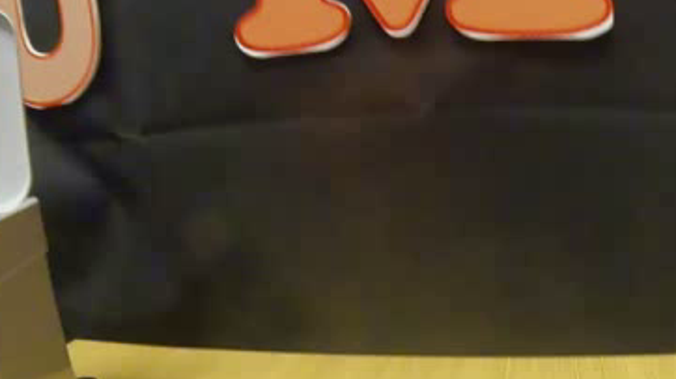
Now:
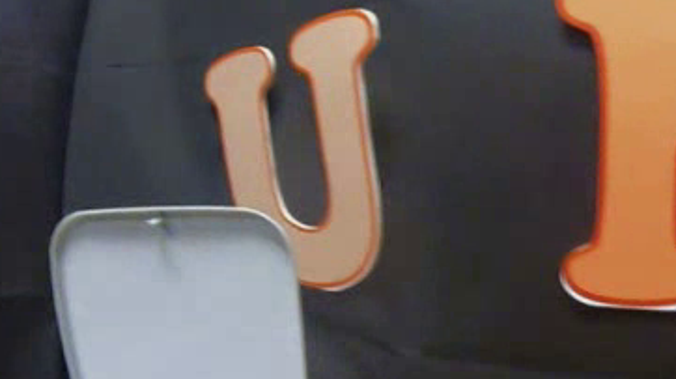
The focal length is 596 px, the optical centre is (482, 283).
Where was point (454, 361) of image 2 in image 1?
[164, 139]
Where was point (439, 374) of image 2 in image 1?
[155, 155]
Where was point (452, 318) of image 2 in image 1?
[159, 102]
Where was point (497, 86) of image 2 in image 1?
out of view
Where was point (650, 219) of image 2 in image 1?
out of view
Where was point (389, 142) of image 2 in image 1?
out of view
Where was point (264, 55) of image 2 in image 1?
out of view
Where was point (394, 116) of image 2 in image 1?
out of view
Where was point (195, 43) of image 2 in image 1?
out of view
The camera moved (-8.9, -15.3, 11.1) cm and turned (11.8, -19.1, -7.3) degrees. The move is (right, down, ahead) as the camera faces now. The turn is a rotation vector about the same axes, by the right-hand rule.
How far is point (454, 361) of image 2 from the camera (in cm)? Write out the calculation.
In image 1: (164, 139)
Lens distortion: too large to triangulate
Depth by eye ~ 52.9 cm
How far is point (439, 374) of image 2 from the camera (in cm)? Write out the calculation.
In image 1: (155, 155)
Lens distortion: too large to triangulate
Depth by eye ~ 54.0 cm
